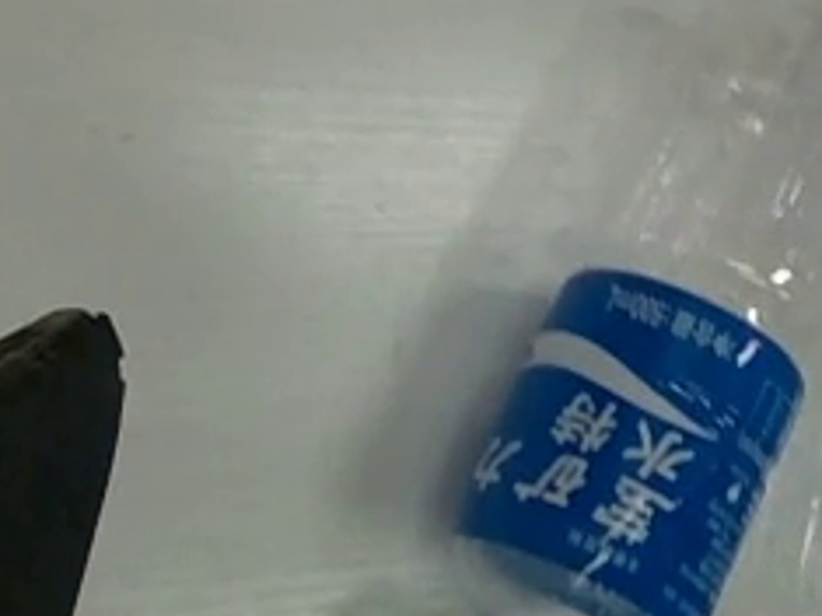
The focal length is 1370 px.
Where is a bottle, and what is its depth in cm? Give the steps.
Pixel: (624, 467)
Endpoints: (534, 345), (782, 451)
Size in the image = √((782 - 534)² + (451 - 345)²) = 270 px
Physical size ≈ 6.2 cm
Distance from the camera = focal length × physical size / size in the image = 1370 × 6.2 / 270 = 31.5 cm
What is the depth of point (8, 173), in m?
0.283
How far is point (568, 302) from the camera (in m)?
0.325
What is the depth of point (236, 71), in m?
0.314
